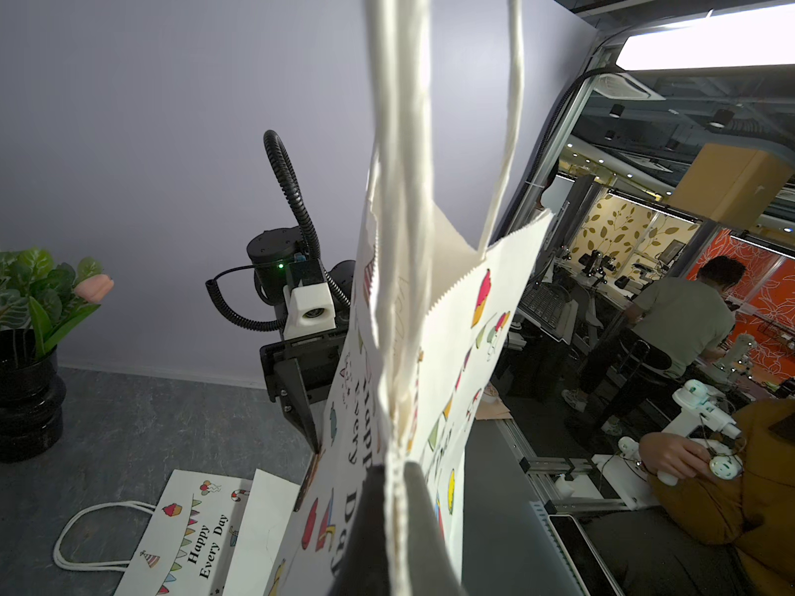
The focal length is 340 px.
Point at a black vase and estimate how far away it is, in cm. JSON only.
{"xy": [18, 394], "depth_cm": 49.2}
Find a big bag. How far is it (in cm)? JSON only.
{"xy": [419, 371], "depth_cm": 10.4}
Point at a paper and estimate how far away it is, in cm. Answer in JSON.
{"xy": [267, 516], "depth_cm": 57.1}
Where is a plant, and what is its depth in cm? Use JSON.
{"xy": [5, 290], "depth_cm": 45.7}
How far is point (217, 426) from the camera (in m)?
0.699
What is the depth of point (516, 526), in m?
0.753
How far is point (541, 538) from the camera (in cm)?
75.0
